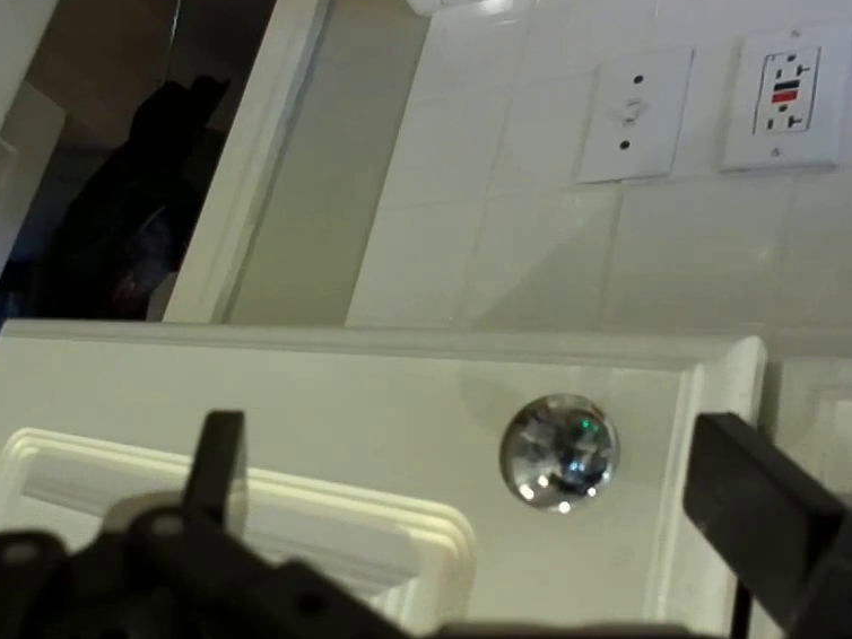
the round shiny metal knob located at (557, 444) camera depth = 213 millimeters
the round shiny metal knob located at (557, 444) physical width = 31 millimeters
